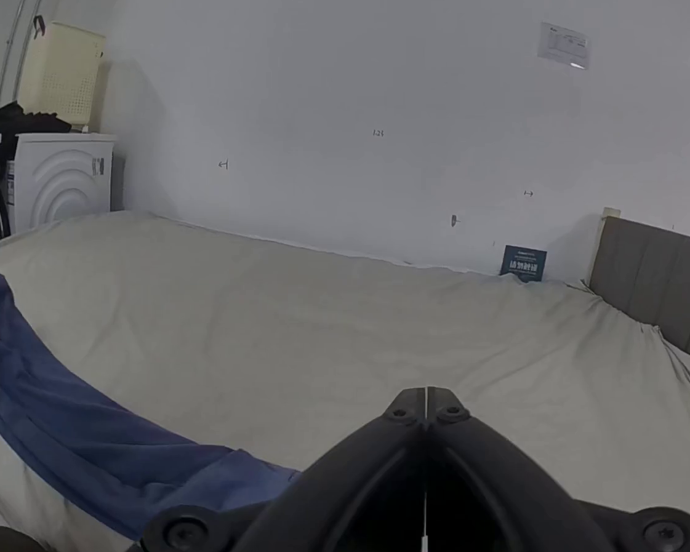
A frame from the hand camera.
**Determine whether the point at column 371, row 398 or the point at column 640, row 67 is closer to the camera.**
point at column 371, row 398

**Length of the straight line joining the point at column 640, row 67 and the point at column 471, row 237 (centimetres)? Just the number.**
107.8

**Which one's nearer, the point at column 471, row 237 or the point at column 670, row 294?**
point at column 670, row 294

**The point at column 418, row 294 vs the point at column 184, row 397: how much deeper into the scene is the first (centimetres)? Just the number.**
47.2

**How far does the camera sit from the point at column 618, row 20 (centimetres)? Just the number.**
86.1

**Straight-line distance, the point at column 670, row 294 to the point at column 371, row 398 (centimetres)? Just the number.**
80.1

